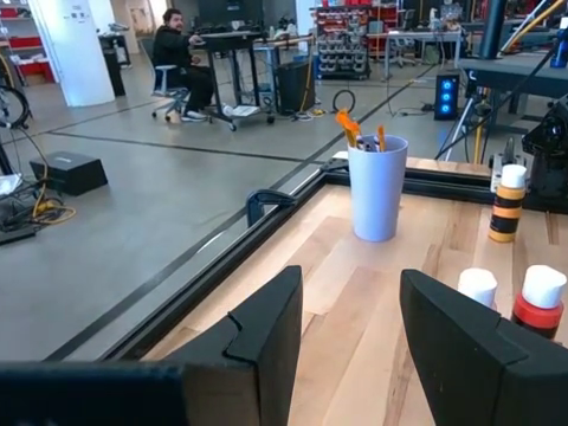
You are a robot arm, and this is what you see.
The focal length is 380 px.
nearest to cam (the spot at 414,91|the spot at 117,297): The spot at 117,297
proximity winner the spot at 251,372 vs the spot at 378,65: The spot at 251,372
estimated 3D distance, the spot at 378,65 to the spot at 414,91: 1.3 m
